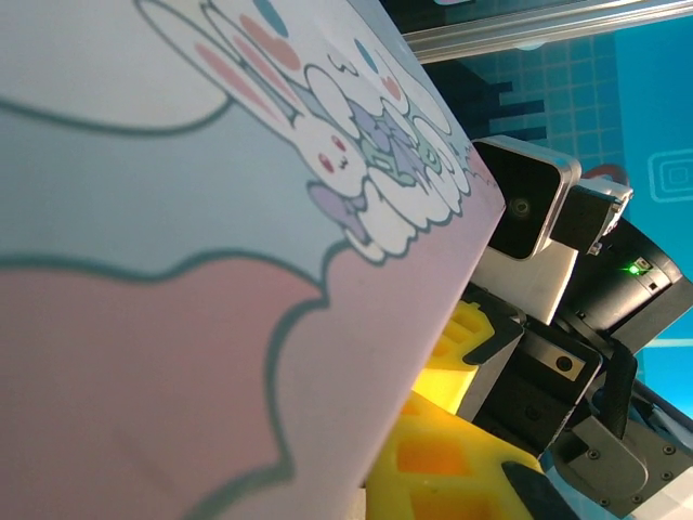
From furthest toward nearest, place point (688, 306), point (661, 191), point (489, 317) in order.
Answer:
point (661, 191), point (688, 306), point (489, 317)

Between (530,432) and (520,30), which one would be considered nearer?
(530,432)

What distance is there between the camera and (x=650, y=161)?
62.7cm

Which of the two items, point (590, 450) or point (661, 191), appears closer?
point (590, 450)

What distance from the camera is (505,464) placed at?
61 mm

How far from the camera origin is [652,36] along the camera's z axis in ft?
2.066

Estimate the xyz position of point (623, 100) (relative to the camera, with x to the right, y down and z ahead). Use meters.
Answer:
(0.424, -0.244, 0.638)

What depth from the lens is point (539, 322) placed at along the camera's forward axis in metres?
0.180

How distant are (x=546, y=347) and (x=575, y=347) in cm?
1.2

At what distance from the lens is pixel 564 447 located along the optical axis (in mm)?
230

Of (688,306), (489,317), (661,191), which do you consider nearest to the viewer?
(489,317)

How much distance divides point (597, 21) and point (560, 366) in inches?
26.78

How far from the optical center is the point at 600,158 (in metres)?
0.644

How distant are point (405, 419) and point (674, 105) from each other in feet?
2.527

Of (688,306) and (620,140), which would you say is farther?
(620,140)

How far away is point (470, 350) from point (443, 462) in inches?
2.95

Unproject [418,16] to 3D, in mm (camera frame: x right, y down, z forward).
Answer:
(111, -375, 647)

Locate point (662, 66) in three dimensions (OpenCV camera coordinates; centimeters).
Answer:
(47.4, -28.9, 62.6)

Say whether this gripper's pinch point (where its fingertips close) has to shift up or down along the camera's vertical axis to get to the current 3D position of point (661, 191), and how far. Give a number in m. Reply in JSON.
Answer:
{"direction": "up", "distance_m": 0.136}

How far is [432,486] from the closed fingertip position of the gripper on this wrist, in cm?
3.8

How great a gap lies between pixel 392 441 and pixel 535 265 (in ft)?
0.433

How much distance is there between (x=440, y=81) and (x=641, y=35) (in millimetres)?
302

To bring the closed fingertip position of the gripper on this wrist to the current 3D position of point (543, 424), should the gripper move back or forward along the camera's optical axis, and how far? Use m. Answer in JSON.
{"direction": "forward", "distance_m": 0.077}

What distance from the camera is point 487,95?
27.07 inches

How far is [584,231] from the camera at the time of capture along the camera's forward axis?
0.540ft

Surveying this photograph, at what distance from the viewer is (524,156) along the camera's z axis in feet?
0.537

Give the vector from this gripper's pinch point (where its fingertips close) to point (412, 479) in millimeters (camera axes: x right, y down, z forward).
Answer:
(8, -4, -35)
